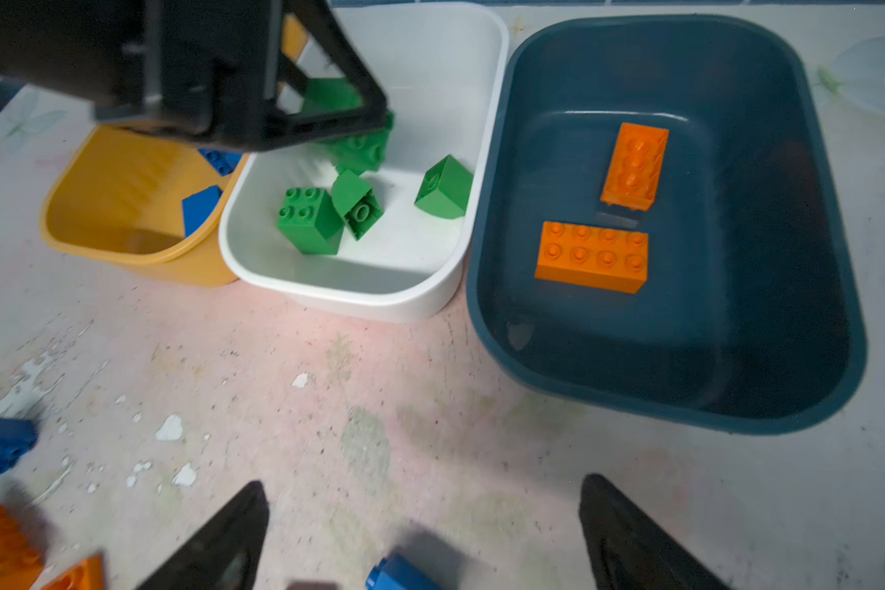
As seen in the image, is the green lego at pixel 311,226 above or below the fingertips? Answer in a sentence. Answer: In the image, the green lego at pixel 311,226 is above the fingertips.
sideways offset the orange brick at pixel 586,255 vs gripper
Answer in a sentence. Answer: In the left-right direction, the orange brick at pixel 586,255 is displaced from the claw by 0.11 m to the right.
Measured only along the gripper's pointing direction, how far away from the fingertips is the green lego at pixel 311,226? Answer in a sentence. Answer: The green lego at pixel 311,226 lies ahead of the gripper tips, along the gripper axis, by 0.18 m.
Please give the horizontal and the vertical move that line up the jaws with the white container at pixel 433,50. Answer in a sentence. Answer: Lining the jaws up with the white container requires a translation of 0.02 m to the right and 0.13 m up.
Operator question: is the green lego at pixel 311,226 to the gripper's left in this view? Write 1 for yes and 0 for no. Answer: 1
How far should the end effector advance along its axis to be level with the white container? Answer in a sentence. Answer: The approach-axis offset between the TCP and the white container is 0.30 m.
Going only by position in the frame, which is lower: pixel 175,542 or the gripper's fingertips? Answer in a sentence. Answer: In the frame, pixel 175,542 appears lower than the gripper's fingertips.
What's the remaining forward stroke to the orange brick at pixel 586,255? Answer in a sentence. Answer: The approach-axis offset between the TCP and the orange brick at pixel 586,255 is 0.14 m.
